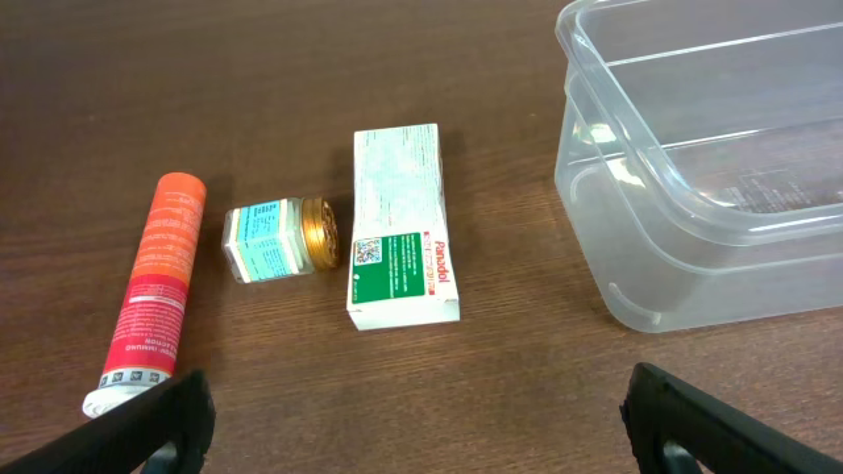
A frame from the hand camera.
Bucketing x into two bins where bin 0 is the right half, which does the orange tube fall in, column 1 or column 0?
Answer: column 1
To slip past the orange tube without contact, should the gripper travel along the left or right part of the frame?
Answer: right
